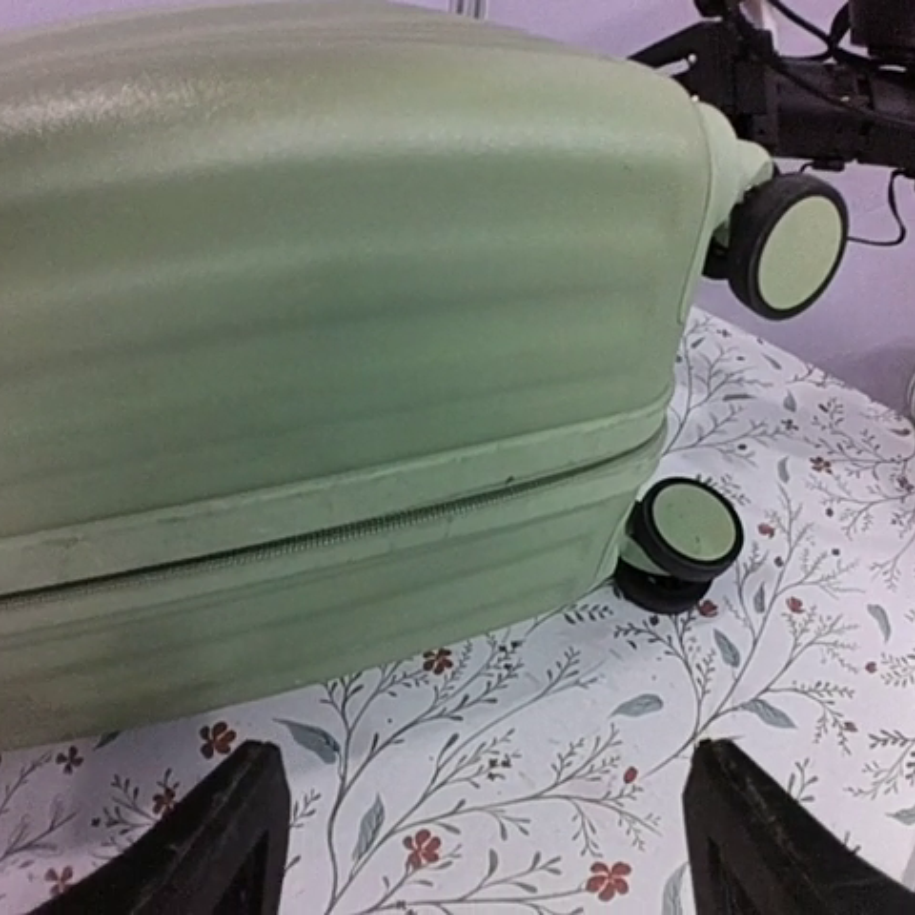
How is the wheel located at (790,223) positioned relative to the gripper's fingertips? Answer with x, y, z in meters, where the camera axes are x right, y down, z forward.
0.102, -0.127, 0.099

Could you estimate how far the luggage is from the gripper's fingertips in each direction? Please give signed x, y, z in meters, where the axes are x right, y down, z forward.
-0.044, -0.083, 0.042

